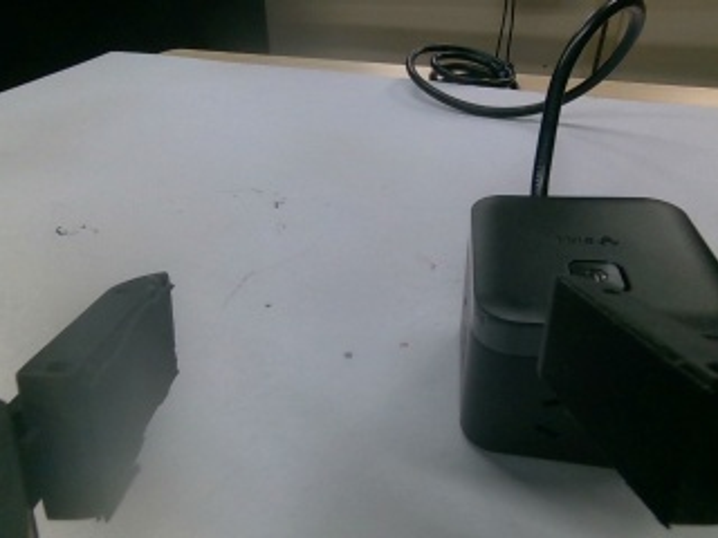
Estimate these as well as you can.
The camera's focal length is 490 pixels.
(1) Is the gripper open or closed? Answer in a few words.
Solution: It is open.
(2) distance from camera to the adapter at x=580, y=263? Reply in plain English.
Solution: From where the picture was taken, the adapter at x=580, y=263 is about 13.4 cm away.
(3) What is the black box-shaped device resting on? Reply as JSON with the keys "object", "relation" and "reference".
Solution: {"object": "black box-shaped device", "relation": "on", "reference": "white table surface"}
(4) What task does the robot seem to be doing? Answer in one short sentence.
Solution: It seems to be reaching toward a black box-shaped device with a cable, perhaps to grasp it.
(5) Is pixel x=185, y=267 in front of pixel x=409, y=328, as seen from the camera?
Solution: no
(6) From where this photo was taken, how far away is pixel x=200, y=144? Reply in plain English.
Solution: Measured from the camera, pixel x=200, y=144 is 35.5 cm away.
